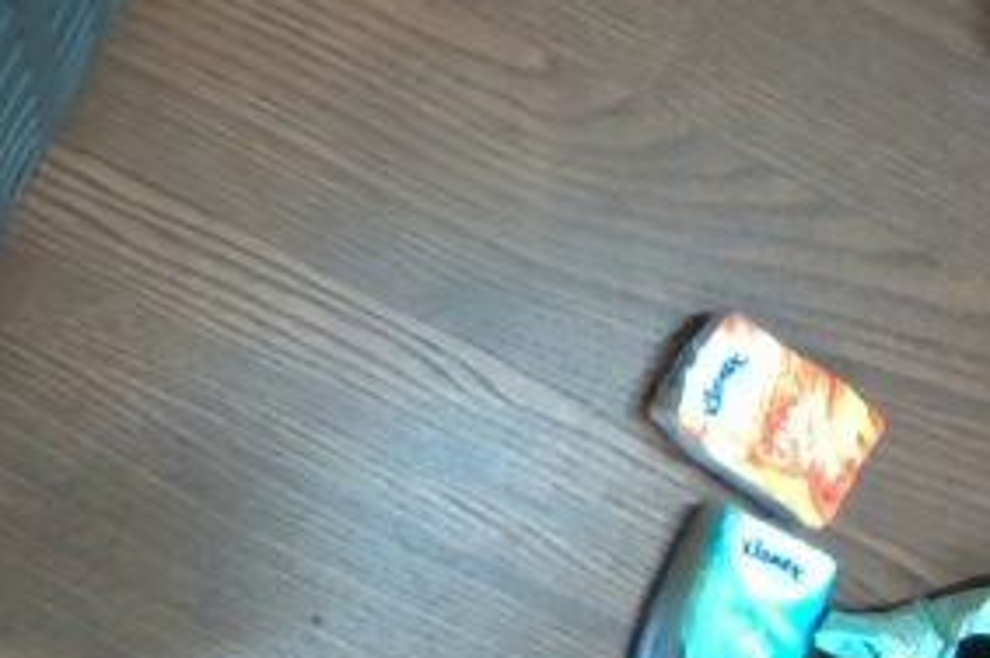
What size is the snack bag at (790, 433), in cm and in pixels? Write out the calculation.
Actual size ≈ 7.9 cm
Edges: (679, 358), (855, 478)
Size in pixels = √((855 - 679)² + (478 - 358)²) = 213 px
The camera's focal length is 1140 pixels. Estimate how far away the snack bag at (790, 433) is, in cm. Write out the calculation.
Depth = focal length × actual size / size in pixels = 1140 × 7.9 / 213 = 42.3 cm
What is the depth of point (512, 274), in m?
0.445
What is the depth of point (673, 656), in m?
0.407
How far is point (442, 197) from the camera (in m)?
0.445
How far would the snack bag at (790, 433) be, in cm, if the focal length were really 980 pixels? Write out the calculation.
Depth = focal length × actual size / size in pixels = 980 × 7.9 / 213 = 36.3 cm
